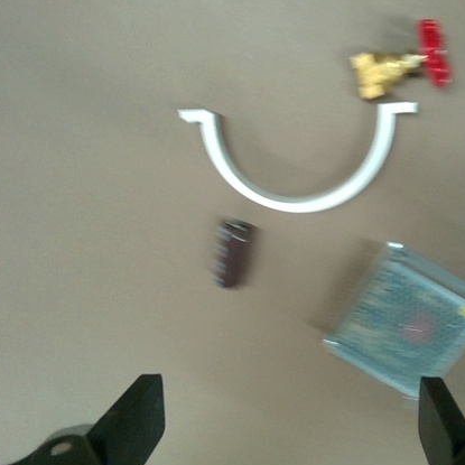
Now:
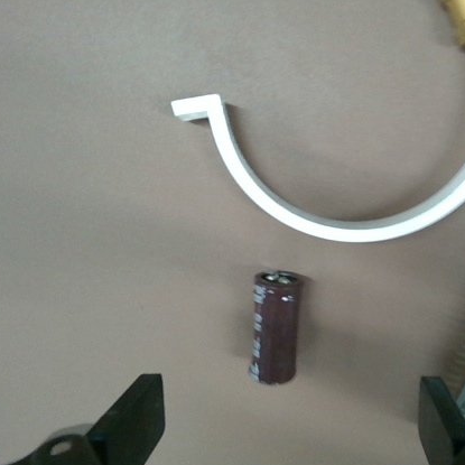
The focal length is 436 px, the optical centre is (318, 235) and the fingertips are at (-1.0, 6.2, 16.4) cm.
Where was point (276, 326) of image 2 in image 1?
[235, 255]
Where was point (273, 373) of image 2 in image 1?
[231, 283]
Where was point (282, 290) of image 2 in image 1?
[241, 235]
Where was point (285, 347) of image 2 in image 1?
[239, 269]
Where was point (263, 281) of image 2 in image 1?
[230, 227]
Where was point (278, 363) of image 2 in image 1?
[234, 278]
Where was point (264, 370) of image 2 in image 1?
[226, 281]
